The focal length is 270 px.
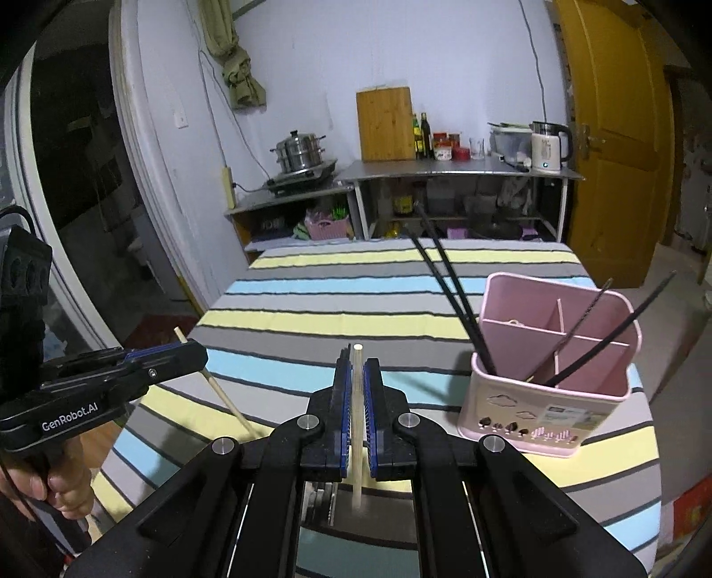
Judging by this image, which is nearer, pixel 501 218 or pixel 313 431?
pixel 313 431

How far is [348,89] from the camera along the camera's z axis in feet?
4.092

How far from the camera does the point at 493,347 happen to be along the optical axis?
0.210 m

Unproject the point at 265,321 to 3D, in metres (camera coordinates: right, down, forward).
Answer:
(-0.155, 0.041, 0.463)

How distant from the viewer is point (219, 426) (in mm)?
302

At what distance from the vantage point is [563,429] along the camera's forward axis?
168 millimetres

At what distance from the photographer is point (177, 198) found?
1.047 m

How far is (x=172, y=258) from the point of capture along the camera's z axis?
4.068ft

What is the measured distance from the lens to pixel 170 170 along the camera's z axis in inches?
38.04

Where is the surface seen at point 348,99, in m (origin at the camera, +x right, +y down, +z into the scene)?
(-0.032, -1.155, 1.285)

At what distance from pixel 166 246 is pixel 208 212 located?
11.67 inches

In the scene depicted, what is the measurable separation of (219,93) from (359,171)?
99.6 cm

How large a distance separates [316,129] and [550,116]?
4.717ft

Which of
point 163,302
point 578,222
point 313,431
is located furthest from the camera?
point 163,302

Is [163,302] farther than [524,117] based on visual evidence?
Yes

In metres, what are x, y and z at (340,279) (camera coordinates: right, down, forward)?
(-0.026, -0.036, 0.526)

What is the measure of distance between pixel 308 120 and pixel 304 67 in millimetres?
369

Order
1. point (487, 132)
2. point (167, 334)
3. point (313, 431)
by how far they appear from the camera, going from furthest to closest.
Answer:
1. point (167, 334)
2. point (487, 132)
3. point (313, 431)

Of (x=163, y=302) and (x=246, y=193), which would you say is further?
(x=163, y=302)

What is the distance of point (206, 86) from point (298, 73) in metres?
0.560

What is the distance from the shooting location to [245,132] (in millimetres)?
1436

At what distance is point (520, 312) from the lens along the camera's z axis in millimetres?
230

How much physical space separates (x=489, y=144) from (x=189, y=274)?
1813mm
